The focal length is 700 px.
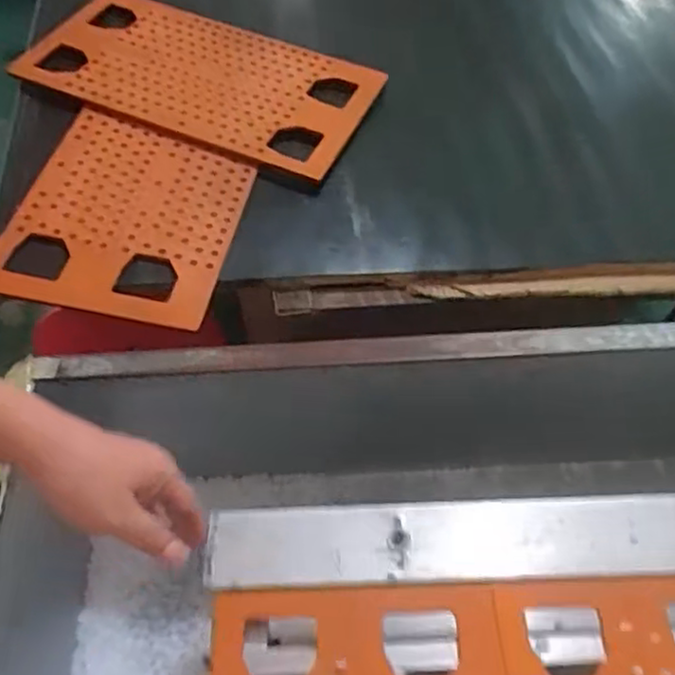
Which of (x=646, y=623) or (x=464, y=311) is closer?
(x=646, y=623)

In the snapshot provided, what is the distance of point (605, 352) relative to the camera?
636 millimetres

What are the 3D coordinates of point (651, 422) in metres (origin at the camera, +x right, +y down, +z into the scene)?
(0.334, 0.090, 0.748)

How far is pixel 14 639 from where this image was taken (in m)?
0.677

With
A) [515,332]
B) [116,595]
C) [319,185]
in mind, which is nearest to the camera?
[515,332]

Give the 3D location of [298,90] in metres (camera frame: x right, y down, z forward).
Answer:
(-0.050, -0.318, 0.893)

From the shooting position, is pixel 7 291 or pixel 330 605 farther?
pixel 7 291

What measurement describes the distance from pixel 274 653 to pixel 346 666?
0.061 meters

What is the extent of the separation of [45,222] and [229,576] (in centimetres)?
41.3

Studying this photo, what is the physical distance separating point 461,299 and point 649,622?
0.353m

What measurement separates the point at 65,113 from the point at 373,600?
2.201 feet

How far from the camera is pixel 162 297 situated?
2.310ft

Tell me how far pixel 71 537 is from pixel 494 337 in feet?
1.611

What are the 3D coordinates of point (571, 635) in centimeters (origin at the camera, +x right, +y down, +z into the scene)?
(19.0, 24.3, 57.4)

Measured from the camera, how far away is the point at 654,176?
122.7 centimetres

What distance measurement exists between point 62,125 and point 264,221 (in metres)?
0.302

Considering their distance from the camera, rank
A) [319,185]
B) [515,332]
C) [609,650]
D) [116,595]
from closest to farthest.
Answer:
[609,650]
[515,332]
[116,595]
[319,185]

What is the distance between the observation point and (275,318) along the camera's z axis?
75.1 cm

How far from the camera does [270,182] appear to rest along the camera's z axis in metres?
0.805

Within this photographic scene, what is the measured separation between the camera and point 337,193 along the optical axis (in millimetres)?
811

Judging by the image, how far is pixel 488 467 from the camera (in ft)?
2.685

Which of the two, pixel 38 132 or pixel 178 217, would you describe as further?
pixel 38 132

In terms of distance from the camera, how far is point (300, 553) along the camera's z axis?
2.020 feet
